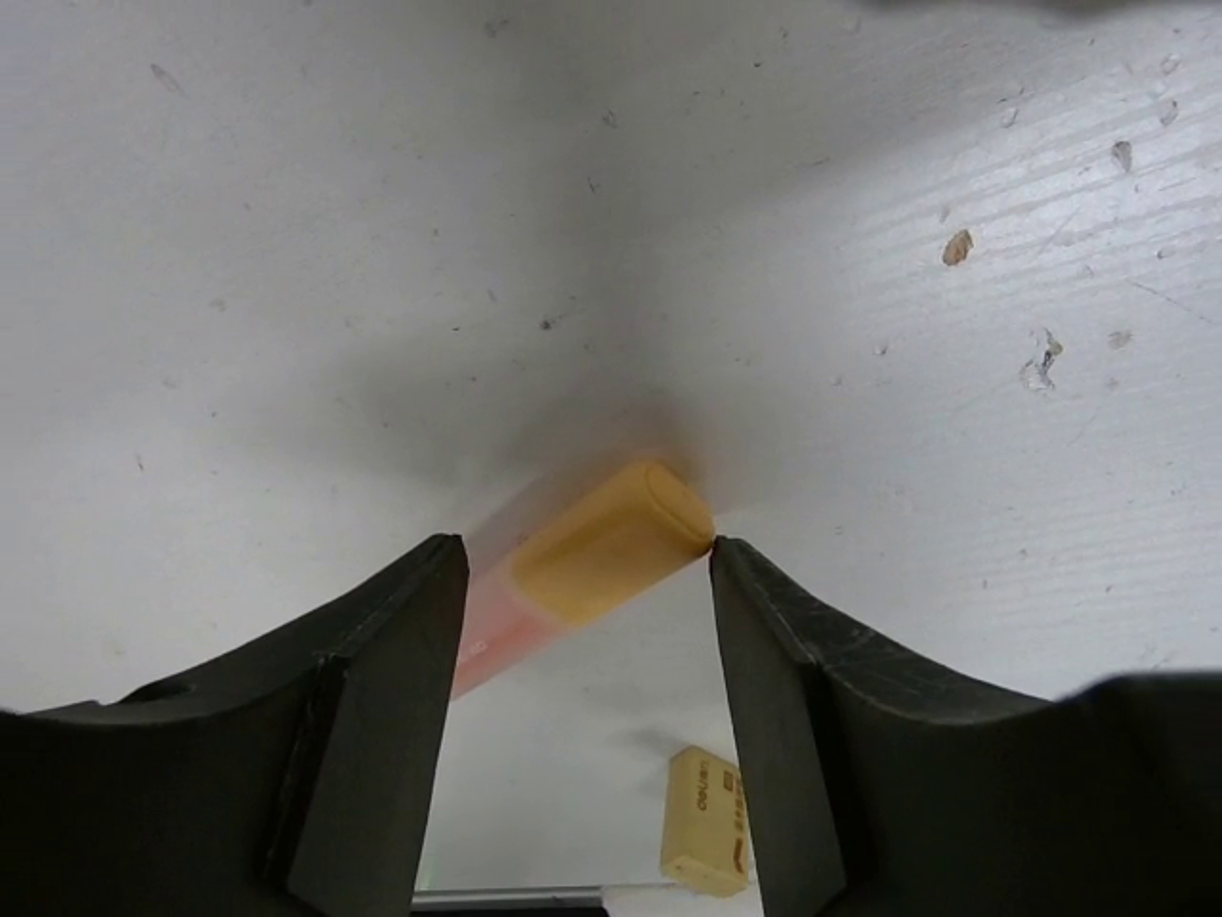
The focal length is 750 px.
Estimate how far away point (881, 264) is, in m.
0.12
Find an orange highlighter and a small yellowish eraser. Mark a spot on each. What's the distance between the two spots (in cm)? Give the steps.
Orange highlighter: at (642, 524), depth ≈ 13.9 cm
Small yellowish eraser: at (707, 807), depth ≈ 20.1 cm
Difference in the image plane ≈ 8.4 cm
Depth difference = 20.1 − 13.9 = 6.2 cm
Straight-line distance = √(difference in the image plane² + depth difference²) = √(8.4² + 6.2²) = 10.4 cm
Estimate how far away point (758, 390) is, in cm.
13.8
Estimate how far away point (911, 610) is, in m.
0.17
